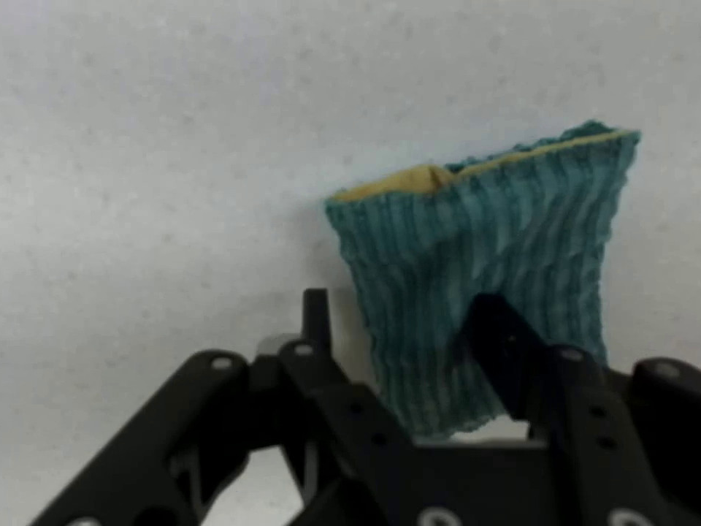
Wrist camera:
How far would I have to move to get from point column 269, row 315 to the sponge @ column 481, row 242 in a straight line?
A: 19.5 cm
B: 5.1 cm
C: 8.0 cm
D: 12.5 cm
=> C
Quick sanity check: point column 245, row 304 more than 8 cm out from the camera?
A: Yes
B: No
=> A
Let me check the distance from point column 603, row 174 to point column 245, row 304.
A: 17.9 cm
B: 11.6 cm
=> B
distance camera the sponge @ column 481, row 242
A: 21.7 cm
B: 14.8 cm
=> B
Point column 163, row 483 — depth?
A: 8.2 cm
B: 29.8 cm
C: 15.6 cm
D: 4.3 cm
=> A
